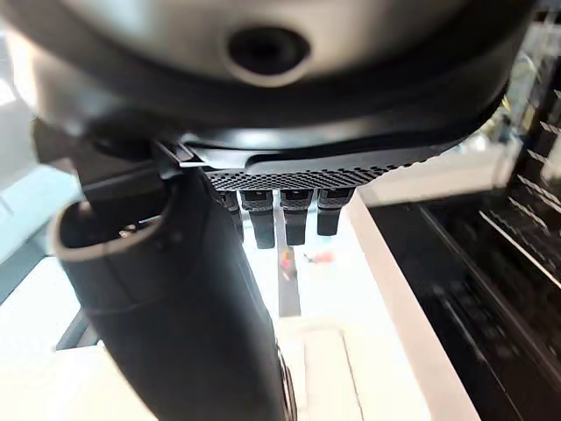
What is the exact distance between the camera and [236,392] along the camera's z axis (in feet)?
0.231

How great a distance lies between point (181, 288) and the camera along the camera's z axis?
0.056m

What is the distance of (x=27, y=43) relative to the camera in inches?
1.56

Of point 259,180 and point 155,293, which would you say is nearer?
point 155,293

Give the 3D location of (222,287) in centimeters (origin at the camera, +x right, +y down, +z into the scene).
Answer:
(-1.4, 1.6, 6.3)

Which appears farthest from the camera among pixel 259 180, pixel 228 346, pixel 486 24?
pixel 259 180

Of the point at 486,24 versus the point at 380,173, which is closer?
the point at 486,24

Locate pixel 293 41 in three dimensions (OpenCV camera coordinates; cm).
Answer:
(0.2, -2.9, 4.2)

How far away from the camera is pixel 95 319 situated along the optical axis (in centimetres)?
5.5

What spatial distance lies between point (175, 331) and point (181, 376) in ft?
0.043

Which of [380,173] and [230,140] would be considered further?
[380,173]

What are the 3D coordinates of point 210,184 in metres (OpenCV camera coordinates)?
(-0.018, -0.009, 0.068)

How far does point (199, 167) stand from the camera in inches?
2.49

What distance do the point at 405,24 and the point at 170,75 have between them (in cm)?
3.8

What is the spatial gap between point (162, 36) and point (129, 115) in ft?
0.049

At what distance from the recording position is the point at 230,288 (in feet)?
0.214

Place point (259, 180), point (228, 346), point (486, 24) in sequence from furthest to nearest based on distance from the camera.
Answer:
1. point (259, 180)
2. point (228, 346)
3. point (486, 24)

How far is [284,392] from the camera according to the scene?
3.74 inches

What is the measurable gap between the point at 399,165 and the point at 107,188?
66 millimetres

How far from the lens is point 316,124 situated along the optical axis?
0.051 m

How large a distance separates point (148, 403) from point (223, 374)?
0.060ft

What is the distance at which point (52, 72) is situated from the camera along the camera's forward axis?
0.043m

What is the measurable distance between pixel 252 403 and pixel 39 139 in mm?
81
